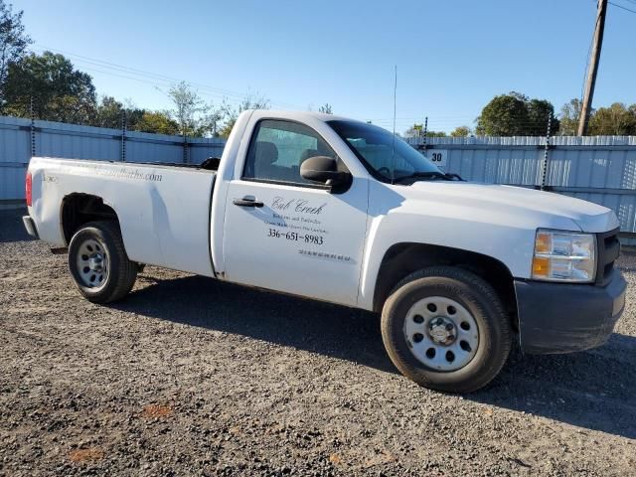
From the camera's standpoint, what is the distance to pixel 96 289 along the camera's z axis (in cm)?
531

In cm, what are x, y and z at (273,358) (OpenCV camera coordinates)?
(-37, 99, 417)

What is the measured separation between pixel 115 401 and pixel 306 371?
1395 mm

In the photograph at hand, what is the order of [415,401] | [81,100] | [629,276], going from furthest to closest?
[81,100], [629,276], [415,401]

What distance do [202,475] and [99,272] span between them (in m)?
3.40

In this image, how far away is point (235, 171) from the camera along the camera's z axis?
14.6ft

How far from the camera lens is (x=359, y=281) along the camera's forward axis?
3906 mm

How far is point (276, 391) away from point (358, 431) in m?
0.74

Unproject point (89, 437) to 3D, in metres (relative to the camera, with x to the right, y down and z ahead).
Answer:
(-1.28, 1.12, 2.83)

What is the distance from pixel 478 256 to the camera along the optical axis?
365 cm

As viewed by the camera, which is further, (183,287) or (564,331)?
(183,287)

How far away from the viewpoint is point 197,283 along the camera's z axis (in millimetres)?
6395

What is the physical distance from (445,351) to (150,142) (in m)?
16.4

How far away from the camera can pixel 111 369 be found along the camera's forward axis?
149 inches

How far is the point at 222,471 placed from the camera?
2.59 m

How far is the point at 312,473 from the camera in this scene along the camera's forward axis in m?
2.61

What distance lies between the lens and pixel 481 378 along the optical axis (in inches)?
139

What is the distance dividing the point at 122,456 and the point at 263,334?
2.14 metres

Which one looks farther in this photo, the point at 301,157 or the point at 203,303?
the point at 203,303

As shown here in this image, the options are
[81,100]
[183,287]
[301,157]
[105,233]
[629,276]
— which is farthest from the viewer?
[81,100]

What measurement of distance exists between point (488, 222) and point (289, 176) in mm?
1664

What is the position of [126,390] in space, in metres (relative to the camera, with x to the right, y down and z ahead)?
(-1.30, 1.03, 3.44)

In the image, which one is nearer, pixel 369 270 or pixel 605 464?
pixel 605 464
